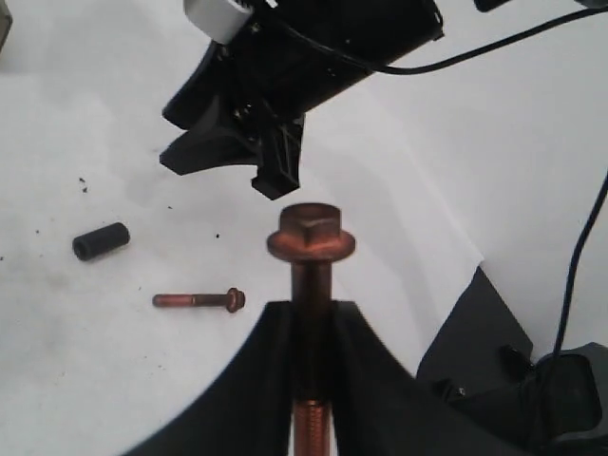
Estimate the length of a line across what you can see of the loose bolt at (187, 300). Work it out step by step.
Real size ≈ 7.4 cm
Opposite edges: (152, 300), (245, 300)
Size in pixels = 245 - 152 = 93 px
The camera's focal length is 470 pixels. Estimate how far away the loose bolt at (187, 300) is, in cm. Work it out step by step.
Depth = focal length × real size / size in pixels = 470 × 7.4 / 93 = 37.4 cm
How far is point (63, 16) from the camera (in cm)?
42.8
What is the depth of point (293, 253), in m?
0.095
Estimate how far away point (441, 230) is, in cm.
72.8
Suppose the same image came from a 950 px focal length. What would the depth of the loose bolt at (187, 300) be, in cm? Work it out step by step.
Depth = focal length × real size / size in pixels = 950 × 7.4 / 93 = 75.6 cm
